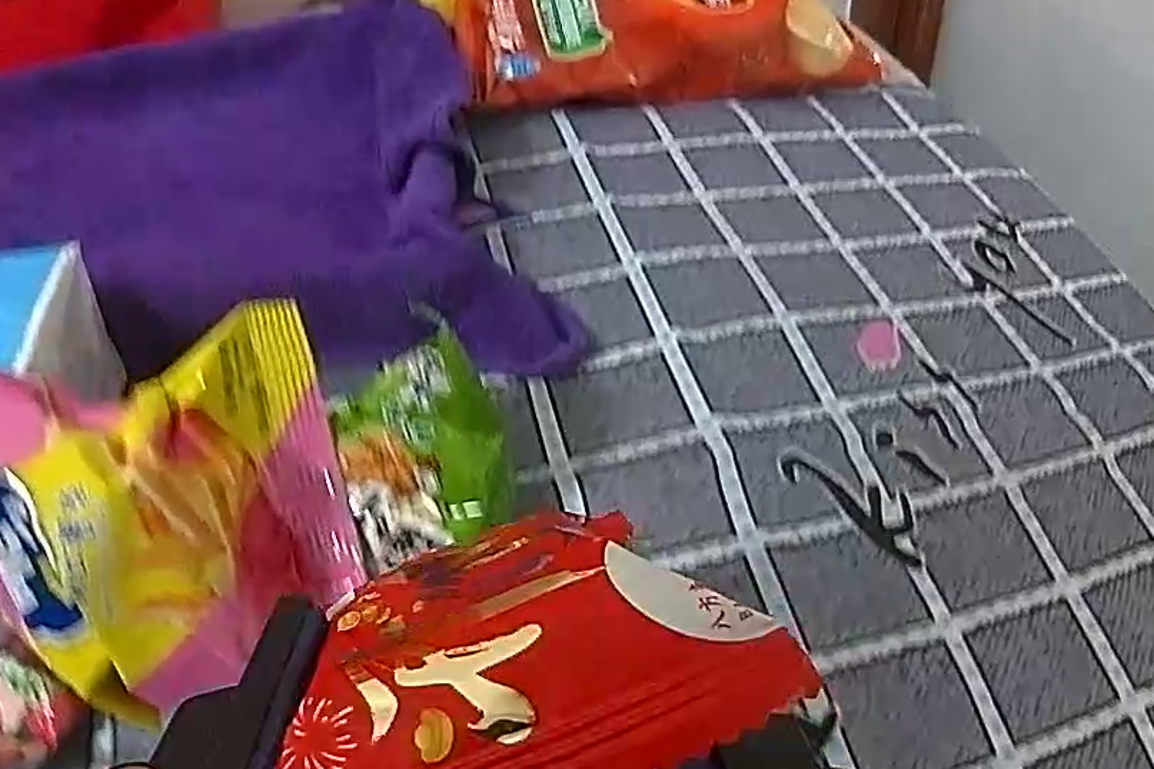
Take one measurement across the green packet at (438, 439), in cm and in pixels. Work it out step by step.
Actual size ≈ 3.8 cm
Edge pixels: (342, 472), (501, 419)
Size in pixels = √((501 - 342)² + (472 - 419)²) = 168 px
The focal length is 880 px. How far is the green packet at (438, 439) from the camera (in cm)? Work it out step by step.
Depth = focal length · actual size / size in pixels = 880 · 3.8 / 168 = 19.9 cm
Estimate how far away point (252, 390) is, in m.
0.193
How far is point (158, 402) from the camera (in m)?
0.173
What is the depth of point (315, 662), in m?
0.096
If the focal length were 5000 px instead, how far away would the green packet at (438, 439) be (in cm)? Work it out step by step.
Depth = focal length · actual size / size in pixels = 5000 · 3.8 / 168 = 113.1 cm
